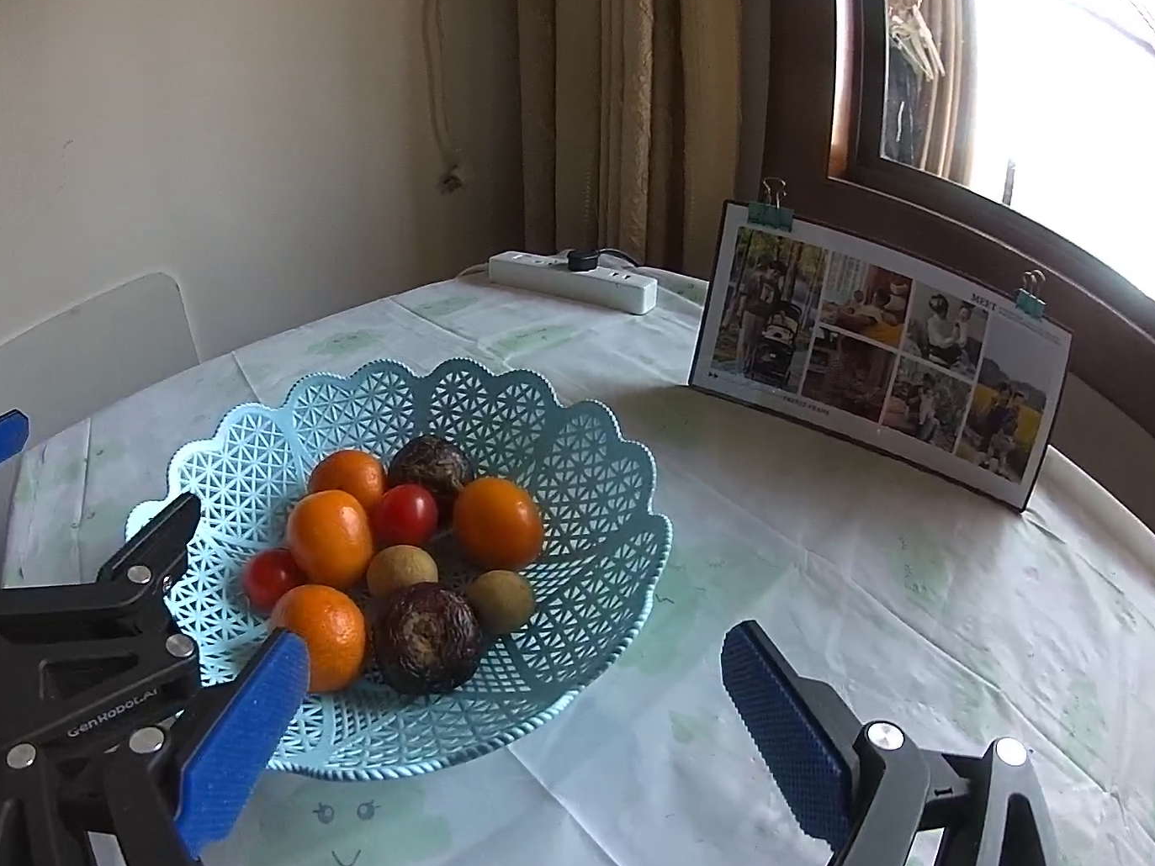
(1) Compared with the turquoise lattice basket at <592, 483>, is the orange at <320, 615> on the right or the left in the picture?
A: right
B: left
Solution: B
(2) The turquoise lattice basket at <592, 483> won't move. To reach it, does the dark wrinkled fruit at <428, 634> go up or down in the image?
A: up
B: down
Solution: A
(3) The direction from the orange at <320, 615> to the turquoise lattice basket at <592, 483> in the image: down or up?
A: up
B: down
Solution: A
(4) Would you say the dark wrinkled fruit at <428, 634> is narrower than 5 cm?
A: No
B: Yes
Solution: B
